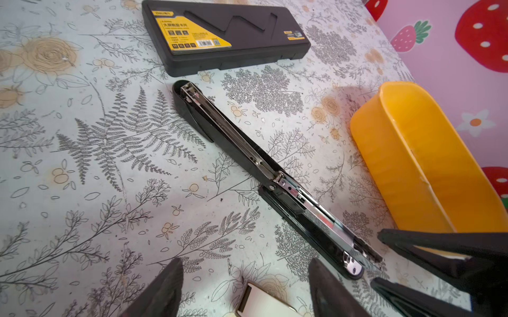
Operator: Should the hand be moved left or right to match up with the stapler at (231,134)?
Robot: Left.
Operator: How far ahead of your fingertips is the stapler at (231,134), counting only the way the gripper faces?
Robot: Around 120 millimeters.
